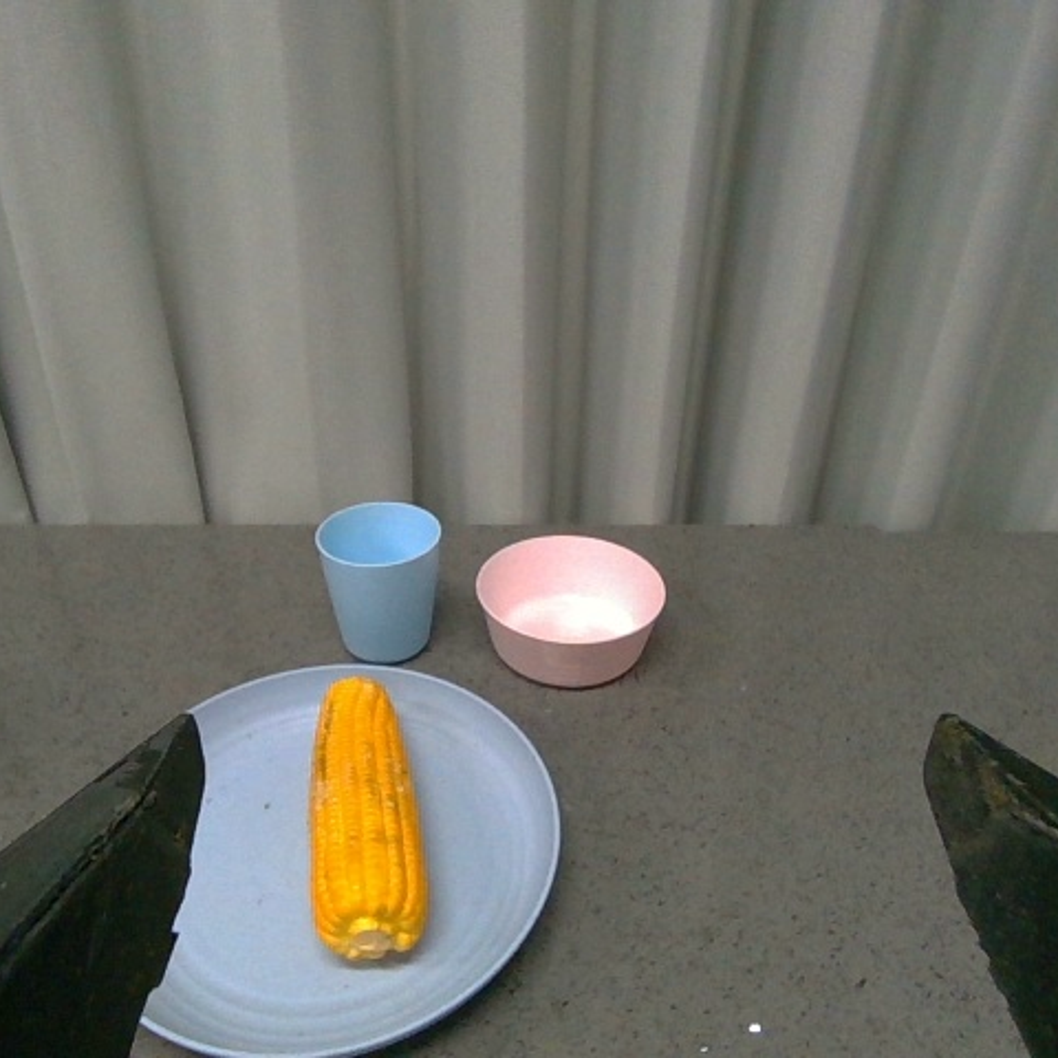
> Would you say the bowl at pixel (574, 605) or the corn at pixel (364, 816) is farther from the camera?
The bowl sits farther back.
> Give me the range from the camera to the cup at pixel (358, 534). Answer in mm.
577 mm from the camera.
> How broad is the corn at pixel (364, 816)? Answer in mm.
It's about 49 mm across.
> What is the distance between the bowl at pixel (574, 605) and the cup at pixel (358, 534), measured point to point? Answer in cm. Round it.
Roughly 16 cm.
